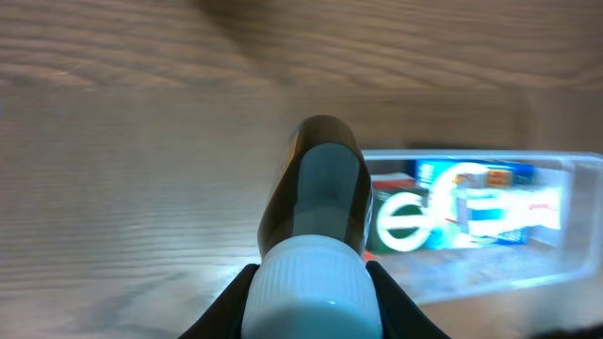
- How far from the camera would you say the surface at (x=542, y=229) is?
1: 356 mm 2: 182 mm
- 1
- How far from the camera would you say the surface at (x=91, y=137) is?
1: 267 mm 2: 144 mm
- 1
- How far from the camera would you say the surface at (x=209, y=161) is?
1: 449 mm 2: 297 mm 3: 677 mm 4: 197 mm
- 2
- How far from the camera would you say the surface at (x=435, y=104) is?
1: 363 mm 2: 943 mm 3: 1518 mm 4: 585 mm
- 1
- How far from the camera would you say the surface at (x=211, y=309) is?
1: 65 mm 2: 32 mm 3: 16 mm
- 1
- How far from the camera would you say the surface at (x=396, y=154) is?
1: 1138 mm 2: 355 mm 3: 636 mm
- 2
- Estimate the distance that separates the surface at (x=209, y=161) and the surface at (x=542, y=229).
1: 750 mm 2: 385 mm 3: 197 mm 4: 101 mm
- 2
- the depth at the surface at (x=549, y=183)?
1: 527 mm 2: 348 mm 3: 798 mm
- 2
